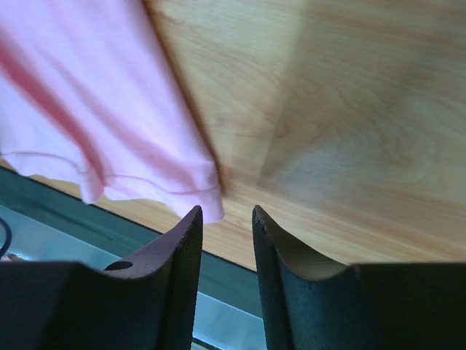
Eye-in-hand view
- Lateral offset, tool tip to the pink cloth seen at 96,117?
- 7.3 centimeters left
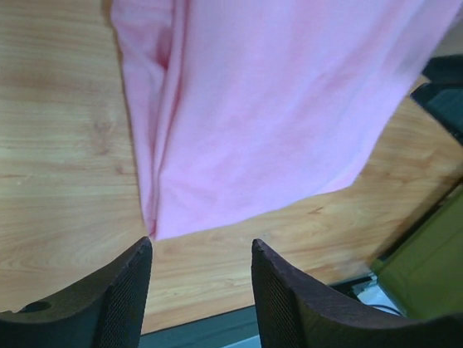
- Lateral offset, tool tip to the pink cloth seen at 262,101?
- 3.9 centimeters right
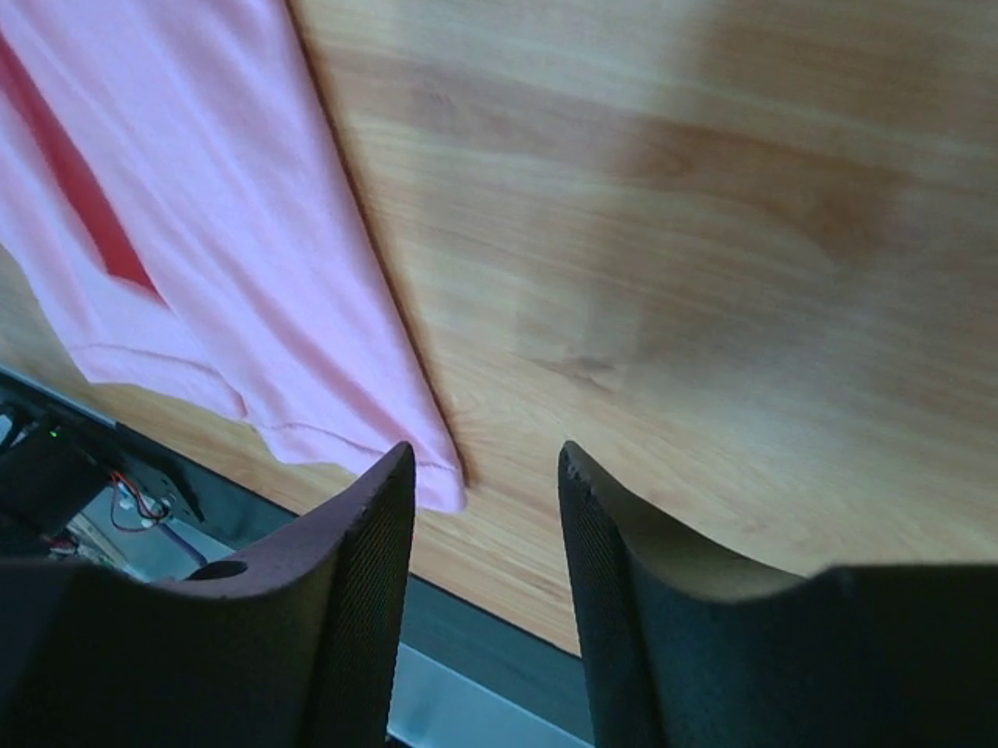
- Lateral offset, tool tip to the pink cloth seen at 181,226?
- 10.3 centimeters left
